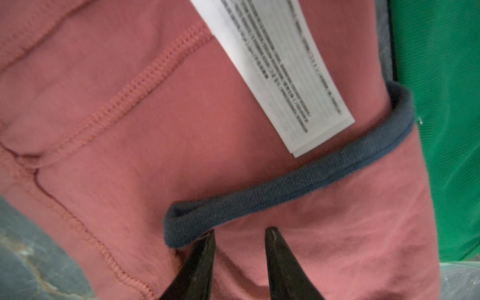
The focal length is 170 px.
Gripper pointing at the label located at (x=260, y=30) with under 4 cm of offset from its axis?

nope

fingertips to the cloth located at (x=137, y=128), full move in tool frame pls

left by 4.6 cm, up by 6.0 cm, forward by 0.9 cm

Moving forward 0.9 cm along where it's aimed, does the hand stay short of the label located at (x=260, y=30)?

yep

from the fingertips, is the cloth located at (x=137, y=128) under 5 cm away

nope

